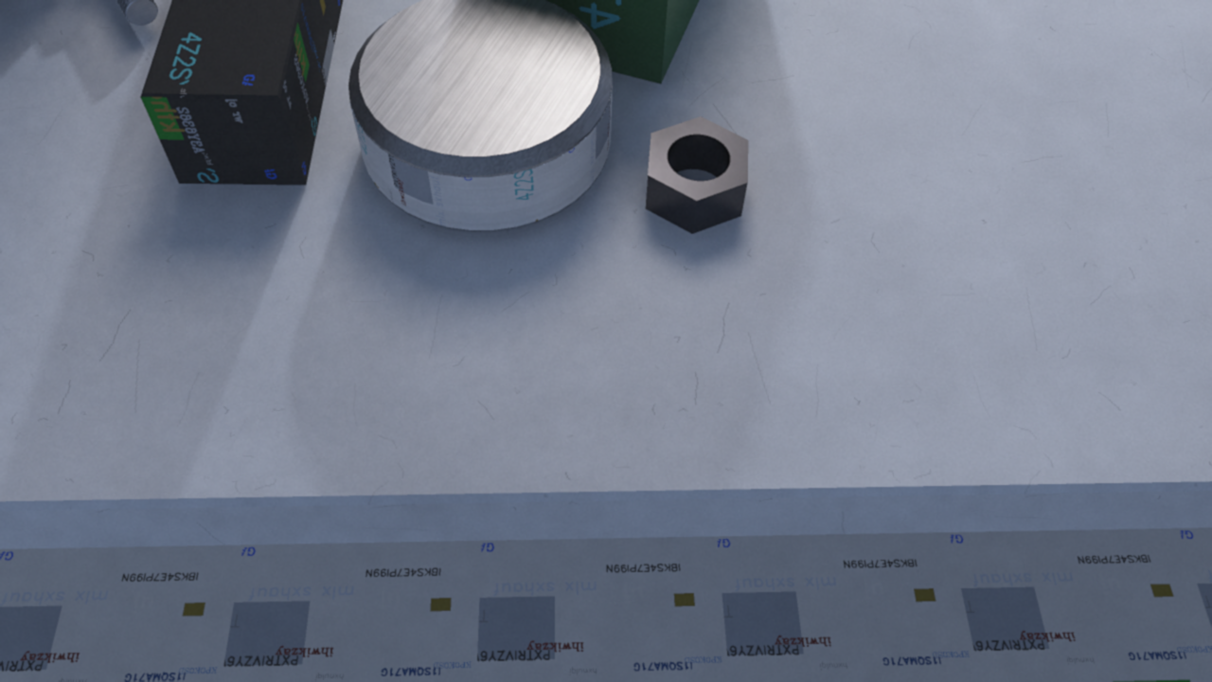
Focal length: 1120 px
Now find how far the can at (482, 111) is from the nut at (704, 155). Measure in metres. Tell me briefly. Answer: Around 0.078 m, point to point.
camera to the can at (482, 111) distance pls
Measure in metres. Tell me briefly. Answer: I'd say 0.347 m.
Which is nearer in depth, the spot at (651, 651) or the nut at (704, 155)? Tell me briefly. Answer: Closer: the nut at (704, 155)
Which one is more distant from the lens: the spot at (428, 357) or the spot at (885, 536)? Tell me briefly. Answer: The more distant is the spot at (885, 536).
Please report the distance between the lens and the spot at (359, 26). Measure in metres. Tell me briefly. Answer: 0.419 m.
For this image, determine the depth of the spot at (734, 305). Measure in metres. Tell me briefly. Answer: Estimated at 0.351 m.
How much distance separates the camera from the spot at (285, 20), in metres? Tell me briefly. Answer: Close to 0.360 m.
How much distance separates the camera from the spot at (171, 230), in metres? Tell me briefly. Answer: Somewhere near 0.363 m.
